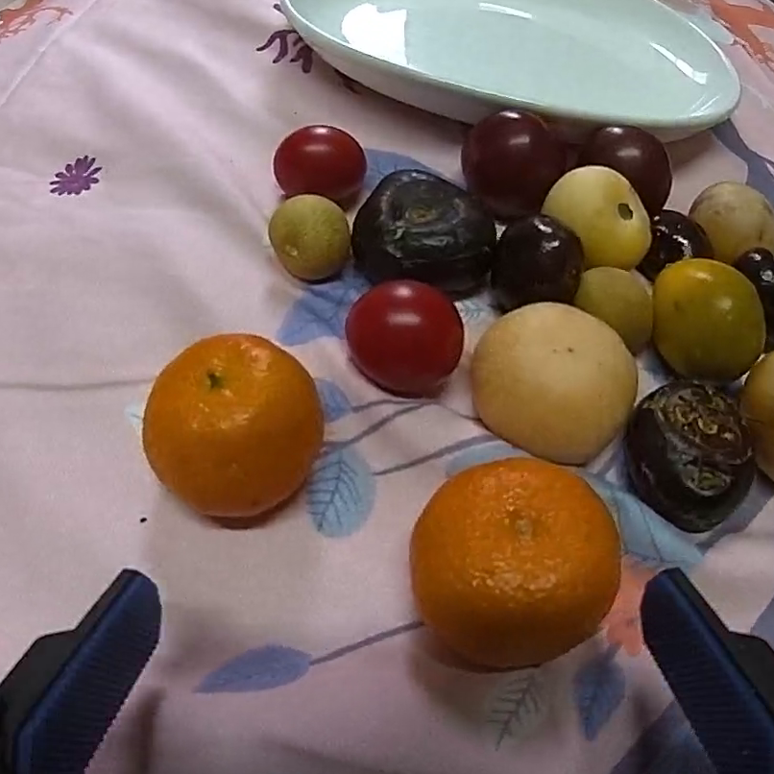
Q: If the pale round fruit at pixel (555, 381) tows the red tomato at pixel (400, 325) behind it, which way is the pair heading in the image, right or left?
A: right
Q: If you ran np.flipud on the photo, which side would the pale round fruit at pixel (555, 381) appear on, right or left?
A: right
